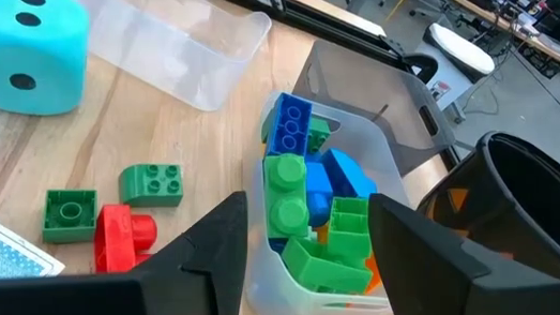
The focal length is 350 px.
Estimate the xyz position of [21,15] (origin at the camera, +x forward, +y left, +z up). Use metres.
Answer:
(0.255, 0.195, 0.107)

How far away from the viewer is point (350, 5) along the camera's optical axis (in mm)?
2558

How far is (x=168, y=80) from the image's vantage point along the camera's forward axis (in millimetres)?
372

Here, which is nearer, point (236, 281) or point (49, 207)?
point (236, 281)

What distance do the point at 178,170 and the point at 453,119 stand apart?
2.976m

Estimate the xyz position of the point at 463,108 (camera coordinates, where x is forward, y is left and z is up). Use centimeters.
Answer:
(301.7, -160.2, 42.7)

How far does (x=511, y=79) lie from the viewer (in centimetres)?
414.4

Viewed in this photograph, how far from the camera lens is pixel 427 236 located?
0.076 m

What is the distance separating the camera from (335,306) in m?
0.251

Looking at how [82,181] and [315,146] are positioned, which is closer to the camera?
[82,181]

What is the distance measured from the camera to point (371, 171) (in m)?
0.371

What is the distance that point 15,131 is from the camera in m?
0.279

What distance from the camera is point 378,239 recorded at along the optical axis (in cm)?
9.7

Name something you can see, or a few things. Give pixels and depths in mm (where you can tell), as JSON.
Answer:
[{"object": "small clear plastic tub", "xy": [364, 136]}, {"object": "red block", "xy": [127, 237], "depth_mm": 235}, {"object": "larger clear plastic tub", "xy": [166, 23]}]

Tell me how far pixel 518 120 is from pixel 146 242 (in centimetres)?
405.5

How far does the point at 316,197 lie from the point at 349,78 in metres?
0.274

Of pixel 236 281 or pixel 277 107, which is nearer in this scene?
pixel 236 281

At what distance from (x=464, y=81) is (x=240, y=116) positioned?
1973 millimetres
